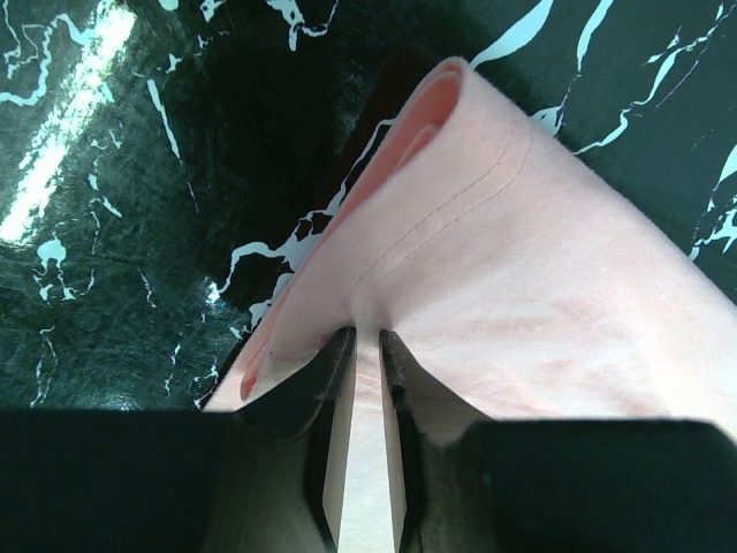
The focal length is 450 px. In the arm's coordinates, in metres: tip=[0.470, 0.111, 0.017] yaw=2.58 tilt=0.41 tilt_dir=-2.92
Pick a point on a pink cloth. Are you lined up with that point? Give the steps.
Pink cloth: at (477, 242)
Spot straight below the gripper: (364, 338)
Error right in the image ≈ 0.034 m
Error up in the image ≈ 0.033 m
Image right, in the arm's axes = (cos(yaw), sin(yaw)) = (cos(2.58), sin(2.58)) = (-0.846, 0.533)
Image up, in the arm's axes = (-sin(yaw), cos(yaw)) = (-0.533, -0.846)
Move = error right · image right + error up · image up = 0.034 · (-0.846, 0.533) + 0.033 · (-0.533, -0.846) = (-0.046, -0.010) m
New position = tip + move = (0.470, 0.111) + (-0.046, -0.010) = (0.424, 0.101) m
Distance to move = √((-0.046)² + (-0.010)²) = 0.047 m
Lined up (within 0.02 m)? 0.047 ≥ 0.02, so no
